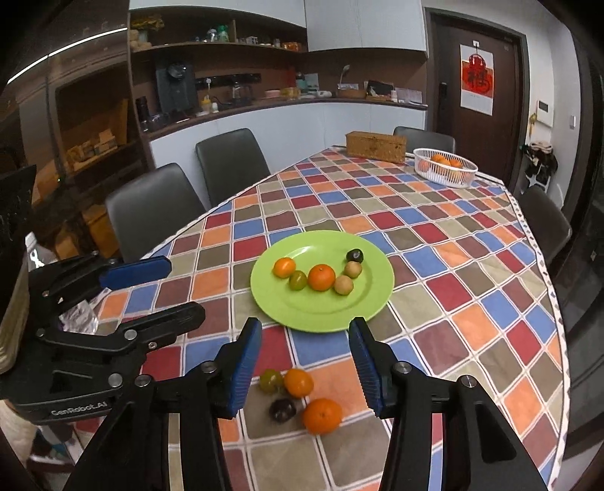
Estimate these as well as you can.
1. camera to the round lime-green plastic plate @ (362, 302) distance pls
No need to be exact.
31 cm, roughly.
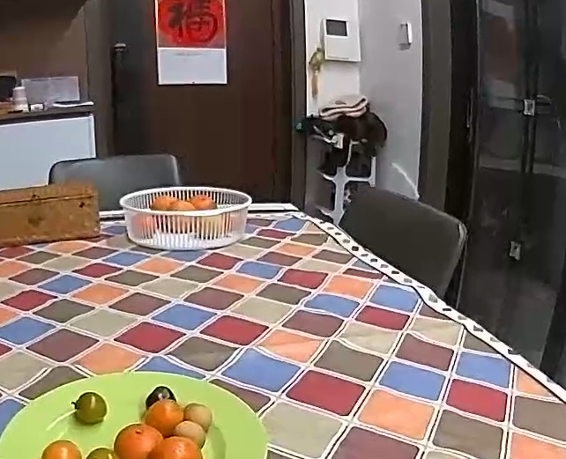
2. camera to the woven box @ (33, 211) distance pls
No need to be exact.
99 cm, roughly.
